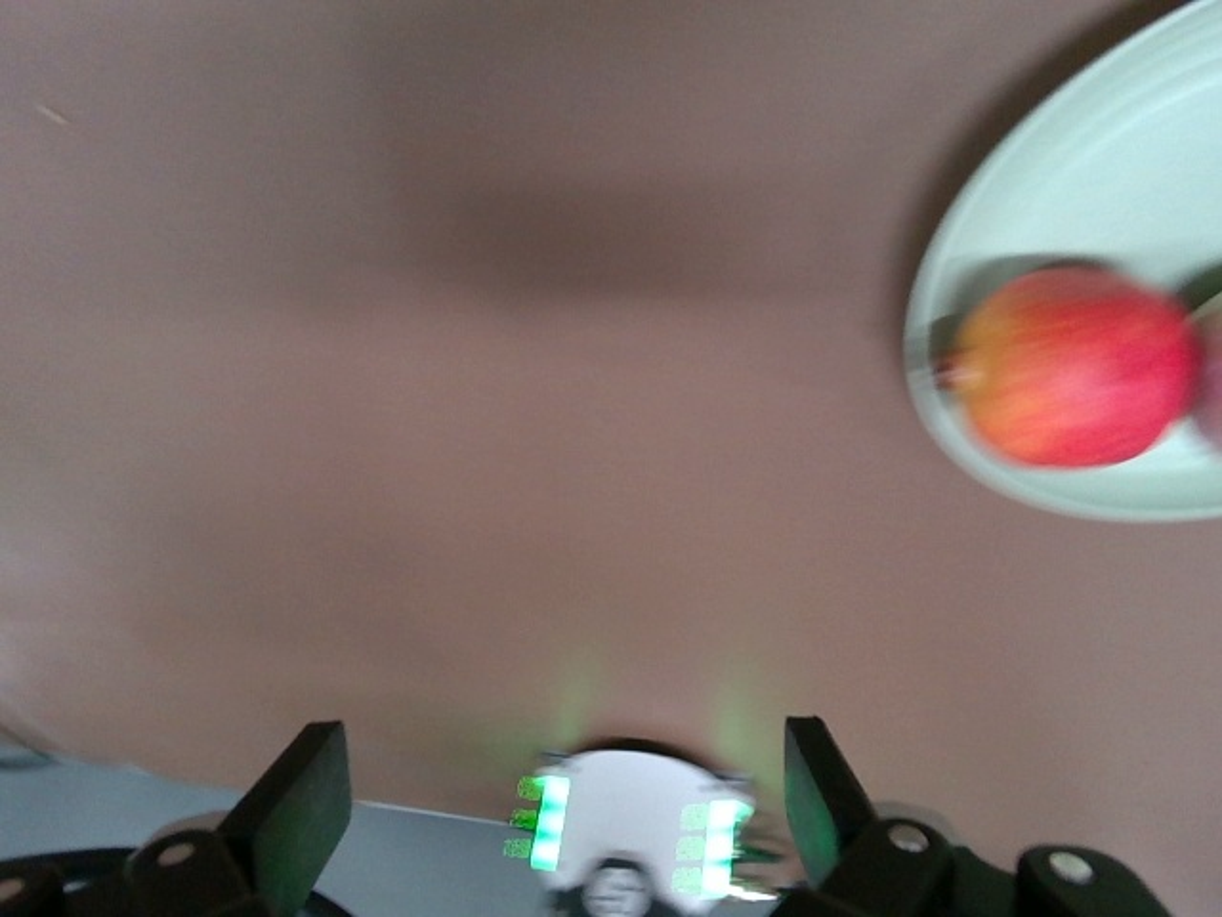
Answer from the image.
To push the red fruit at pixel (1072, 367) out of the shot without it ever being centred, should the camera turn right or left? left
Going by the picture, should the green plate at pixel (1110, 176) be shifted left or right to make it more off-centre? right
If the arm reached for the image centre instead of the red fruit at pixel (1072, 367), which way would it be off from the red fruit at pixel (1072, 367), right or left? left
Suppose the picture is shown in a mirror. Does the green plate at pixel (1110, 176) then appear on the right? no
